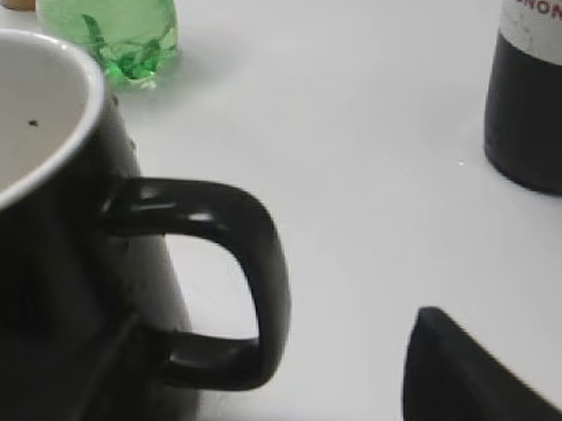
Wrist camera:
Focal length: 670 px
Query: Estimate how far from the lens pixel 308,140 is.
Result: Close to 10.4 inches.
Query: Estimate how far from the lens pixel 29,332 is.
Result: Close to 4.4 inches.
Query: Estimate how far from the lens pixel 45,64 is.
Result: Close to 5.8 inches.
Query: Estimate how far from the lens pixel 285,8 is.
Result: Close to 14.2 inches.
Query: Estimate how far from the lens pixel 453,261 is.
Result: Close to 8.2 inches.
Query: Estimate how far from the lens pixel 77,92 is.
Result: Close to 5.5 inches.
